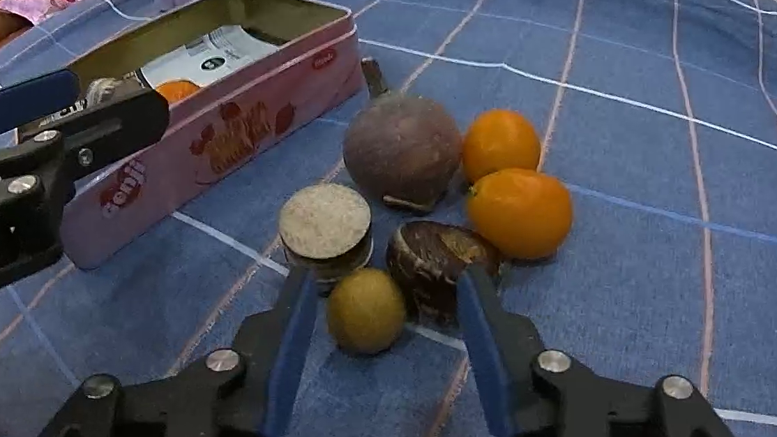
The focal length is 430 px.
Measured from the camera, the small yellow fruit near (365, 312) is 0.125 m away.
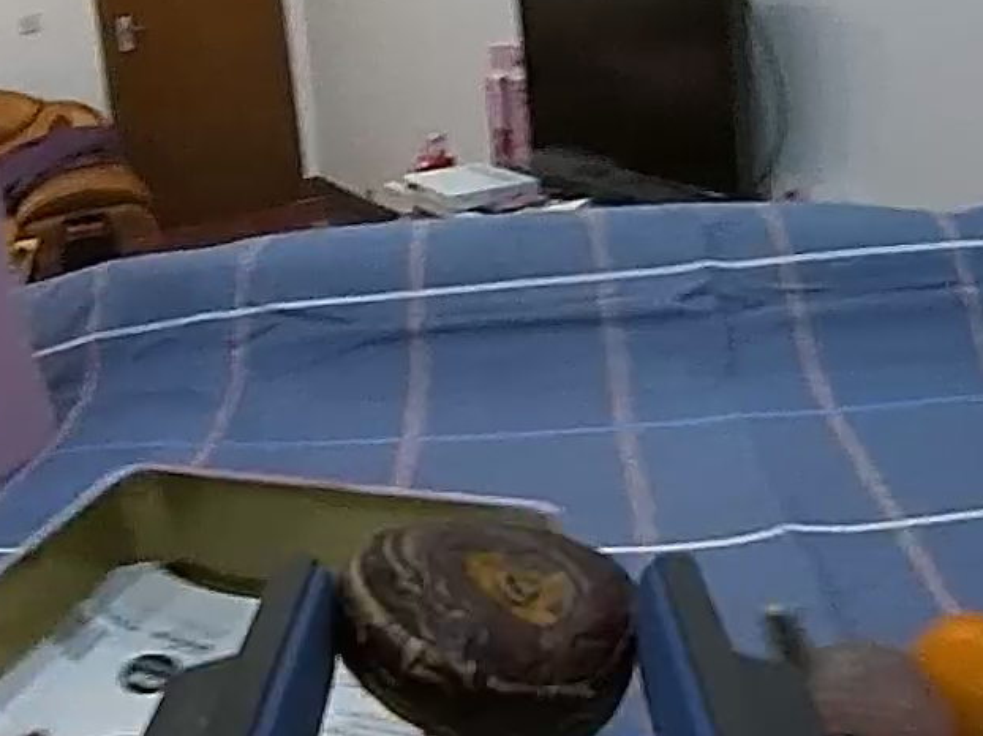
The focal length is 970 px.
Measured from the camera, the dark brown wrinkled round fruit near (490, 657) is 0.108 m away.
